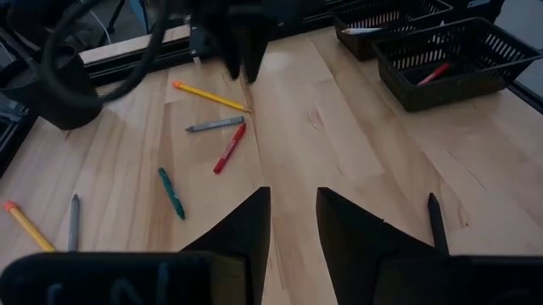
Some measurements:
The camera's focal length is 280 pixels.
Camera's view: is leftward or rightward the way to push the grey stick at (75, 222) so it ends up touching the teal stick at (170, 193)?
Rightward

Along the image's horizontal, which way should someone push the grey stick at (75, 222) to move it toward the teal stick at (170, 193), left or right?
Right

